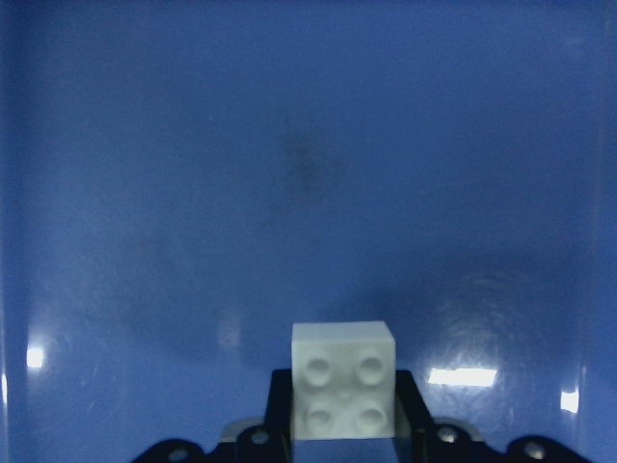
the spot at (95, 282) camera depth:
16.4 centimeters
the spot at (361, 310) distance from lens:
16.5 centimeters
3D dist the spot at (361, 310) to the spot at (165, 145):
9.3 centimeters
